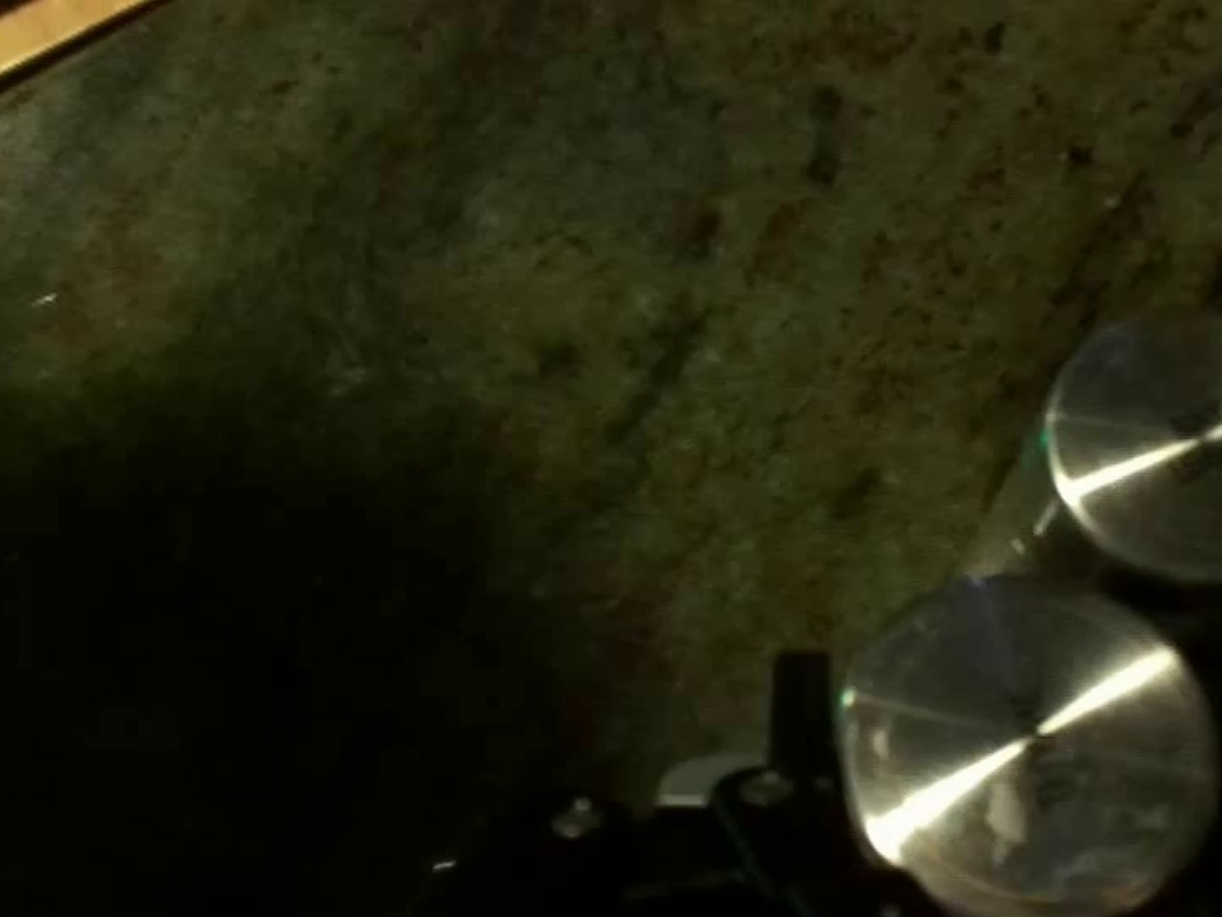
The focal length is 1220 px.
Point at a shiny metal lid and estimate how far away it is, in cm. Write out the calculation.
Pixel: (1030, 757)
Edges: (896, 623), (1161, 887)
Size in pixels = sqrt((1161 - 896)^2 + (887 - 623)^2) = 374 px
Actual size: about 4.3 cm
Depth = focal length * actual size / size in pixels = 1220 * 4.3 / 374 = 14.0 cm
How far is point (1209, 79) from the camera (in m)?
0.31
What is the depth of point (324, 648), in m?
0.25
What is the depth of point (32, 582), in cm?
25.5
